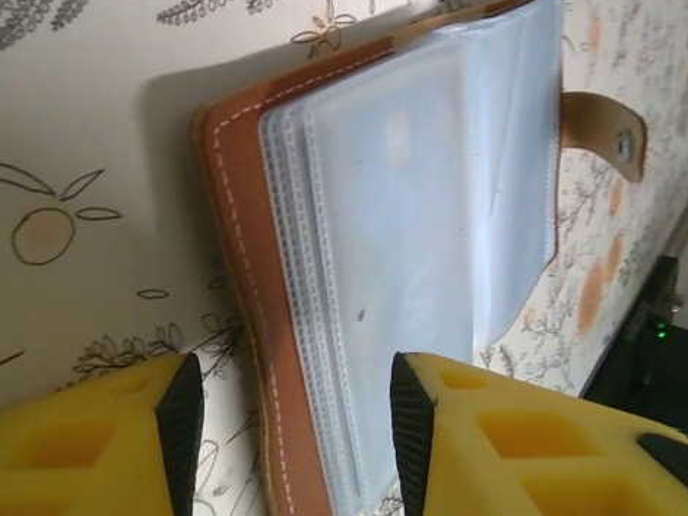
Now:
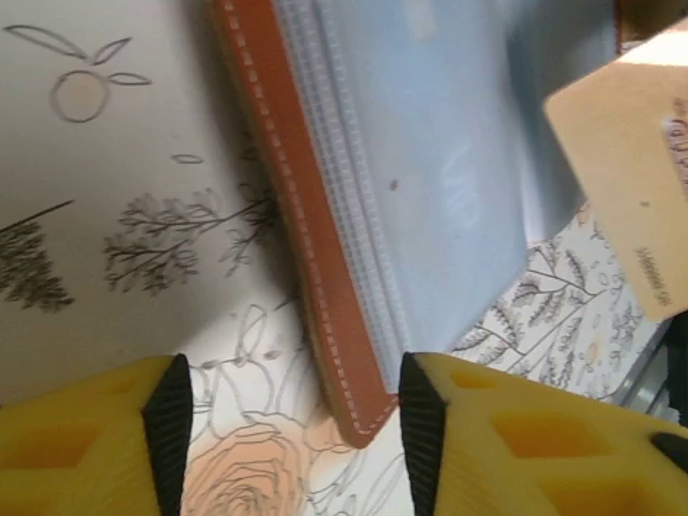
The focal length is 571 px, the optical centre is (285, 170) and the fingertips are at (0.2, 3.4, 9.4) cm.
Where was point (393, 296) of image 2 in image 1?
[352, 427]
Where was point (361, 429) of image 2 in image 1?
out of view
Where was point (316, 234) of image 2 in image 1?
[279, 361]
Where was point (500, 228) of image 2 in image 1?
[451, 341]
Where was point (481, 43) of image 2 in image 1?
[449, 166]
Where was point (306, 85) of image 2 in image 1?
[284, 217]
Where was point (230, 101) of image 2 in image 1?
[201, 232]
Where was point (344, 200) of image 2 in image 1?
[310, 332]
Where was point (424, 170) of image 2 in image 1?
[388, 295]
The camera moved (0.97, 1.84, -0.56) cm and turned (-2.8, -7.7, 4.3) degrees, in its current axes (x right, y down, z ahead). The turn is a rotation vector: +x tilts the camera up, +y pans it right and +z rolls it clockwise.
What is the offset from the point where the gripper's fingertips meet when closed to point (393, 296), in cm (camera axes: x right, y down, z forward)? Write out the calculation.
In image 1: (352, 427)
Lens distortion: small
Without the rotation = (352, 427) rotated by (2.8, 7.7, -4.3) degrees = (448, 392)
Parallax in y = 392 - 296 = 96 px
Pixels from centre = 392 - 170 = 222 px
Depth = (focal length · move down - pixels from centre · move ahead) / parallax = (571 · 1.84 - 222 · (-0.56)) / 96 = (1050.64 - (-124.32)) / 96 = 1174.96 / 96 = 12.2 cm
Right of the camera = (x - centre x) · depth / focal length = (393 - 285) · 12.2 / 571 = 2.3 cm
Down from the camera = (y - centre y) · depth / focal length = (296 - 170) · 12.2 / 571 = 2.7 cm
Offset = (right, down, depth) - fingertips = (2.3, 2.7, 12.2) - (0.2, 3.4, 9.4) = (2.1, -0.7, 2.8) cm
Between the fingers? no
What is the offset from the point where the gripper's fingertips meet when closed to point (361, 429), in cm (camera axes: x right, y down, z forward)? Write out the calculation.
In image 1: out of view, so can't triangulate
Depth by eye ≈ 12.3 cm
Right of the camera = (x - centre x) · depth / focal length = (361 - 285) · 12.3 / 571 = 1.6 cm
Down from the camera = (y - centre y) · depth / focal length = (429 - 170) · 12.3 / 571 = 5.6 cm
Offset = (right, down, depth) - fingertips = (1.6, 5.6, 12.3) - (0.2, 3.4, 9.4) = (1.4, 2.2, 2.9) cm
Between the fingers? no
